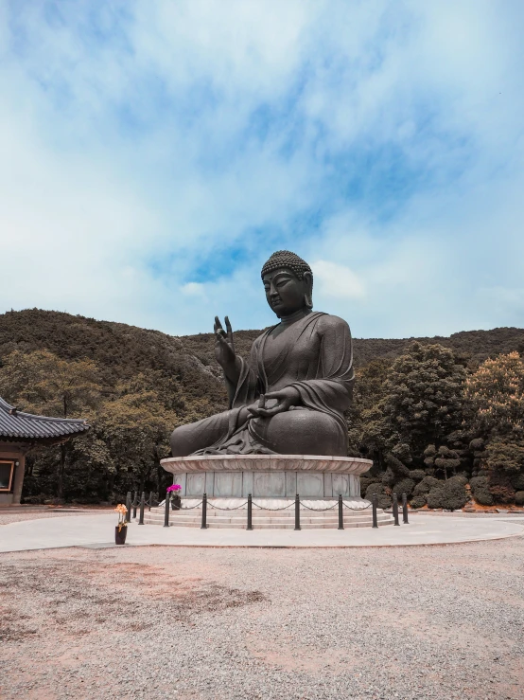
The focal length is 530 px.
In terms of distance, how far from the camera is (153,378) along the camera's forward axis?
47.5 metres

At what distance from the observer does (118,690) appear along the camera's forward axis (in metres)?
2.63

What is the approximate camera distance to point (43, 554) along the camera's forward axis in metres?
7.04

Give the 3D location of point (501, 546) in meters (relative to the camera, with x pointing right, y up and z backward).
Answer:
(3.88, -3.17, -8.64)

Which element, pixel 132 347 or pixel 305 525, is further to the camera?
pixel 132 347

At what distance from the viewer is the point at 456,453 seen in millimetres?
27891

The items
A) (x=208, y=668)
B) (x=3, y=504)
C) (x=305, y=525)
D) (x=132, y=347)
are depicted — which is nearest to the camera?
(x=208, y=668)

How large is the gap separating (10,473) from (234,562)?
61.9ft

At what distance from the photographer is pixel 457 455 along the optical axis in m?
27.9

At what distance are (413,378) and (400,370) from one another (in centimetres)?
134

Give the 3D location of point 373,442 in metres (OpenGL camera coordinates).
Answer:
(6.32, -5.27, -30.38)

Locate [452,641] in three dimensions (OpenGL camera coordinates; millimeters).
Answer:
(1226, -1874, -3438)

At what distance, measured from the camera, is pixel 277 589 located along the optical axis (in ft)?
16.2

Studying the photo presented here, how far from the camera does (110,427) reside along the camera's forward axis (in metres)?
27.3

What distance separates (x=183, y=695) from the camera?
8.48 feet

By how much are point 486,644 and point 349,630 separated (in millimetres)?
869

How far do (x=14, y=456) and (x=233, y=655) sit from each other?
21.7 meters

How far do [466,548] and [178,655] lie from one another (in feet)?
20.9

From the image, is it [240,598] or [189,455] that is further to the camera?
[189,455]

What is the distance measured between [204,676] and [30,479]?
95.6 feet

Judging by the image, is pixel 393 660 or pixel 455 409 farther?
pixel 455 409

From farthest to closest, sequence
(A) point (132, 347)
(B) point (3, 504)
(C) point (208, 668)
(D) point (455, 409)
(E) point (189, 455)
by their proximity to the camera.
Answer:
(A) point (132, 347) → (D) point (455, 409) → (B) point (3, 504) → (E) point (189, 455) → (C) point (208, 668)

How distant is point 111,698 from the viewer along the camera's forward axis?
8.30ft
